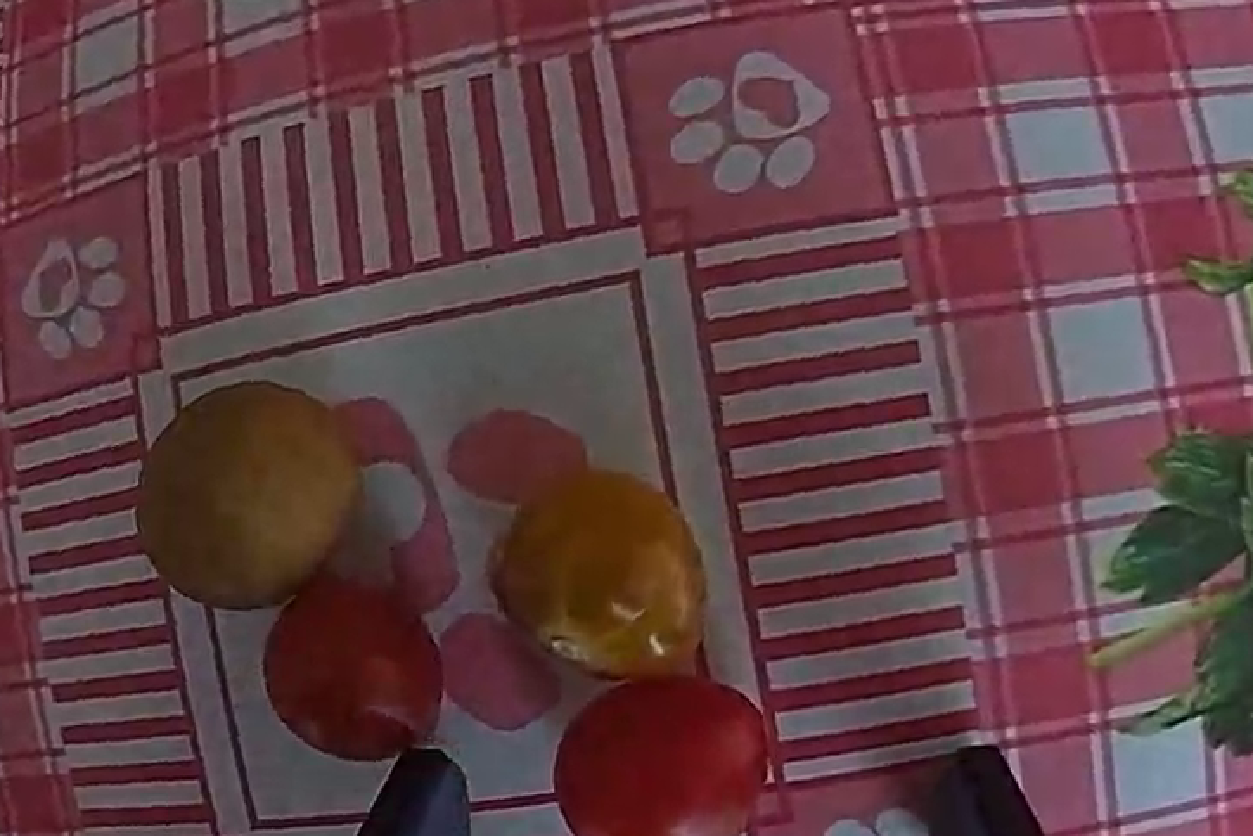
Query: Of the two ends of the x-interval covering the yellow fruit at 246,492 and the red tomato at 658,765, which, left or right, is set by the yellow fruit at 246,492?
Result: left
Query: To swap the places of the yellow fruit at 246,492 and the red tomato at 658,765, which way in the image must the red tomato at 658,765 move, left or right?
Result: left
